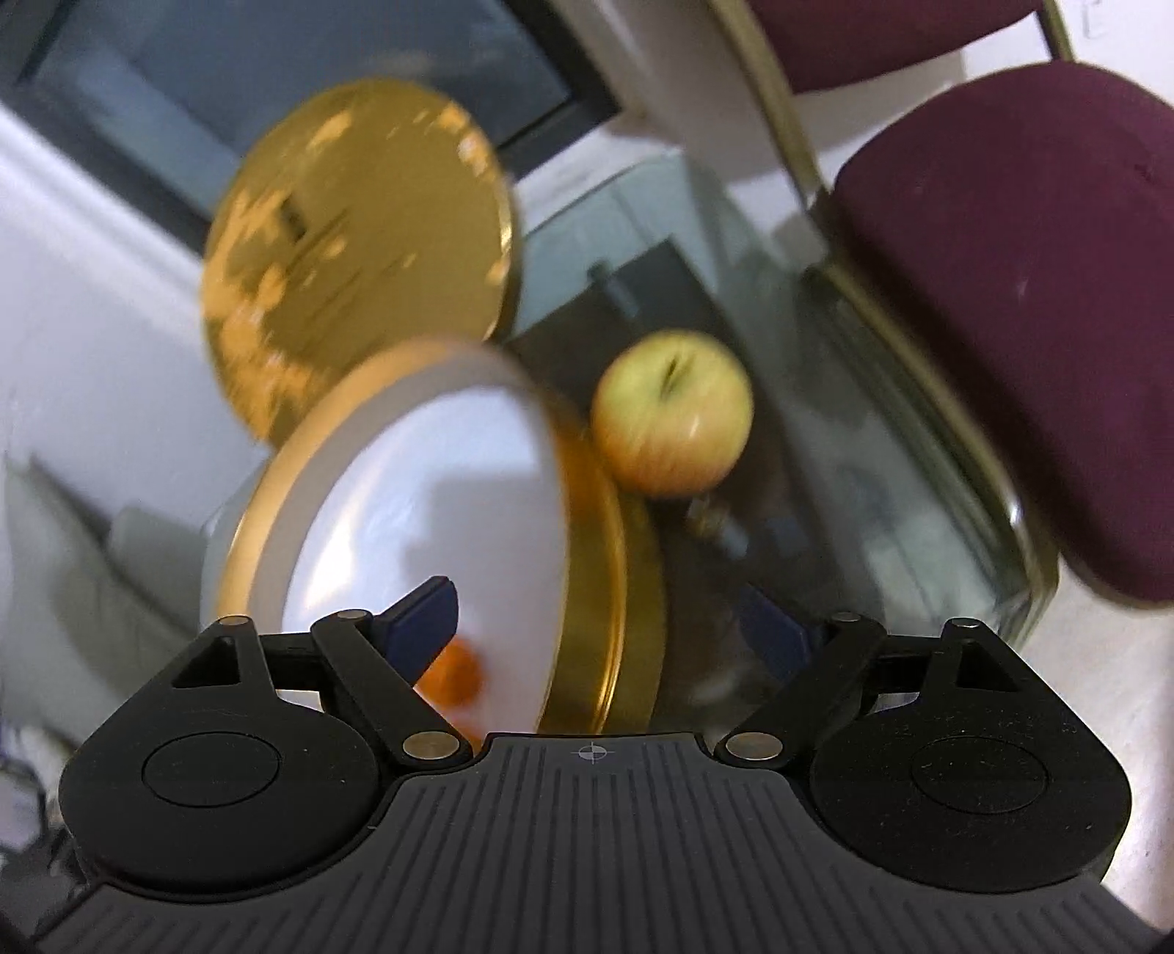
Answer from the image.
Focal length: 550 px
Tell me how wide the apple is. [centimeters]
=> 8.1
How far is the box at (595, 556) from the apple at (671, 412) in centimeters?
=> 7.4
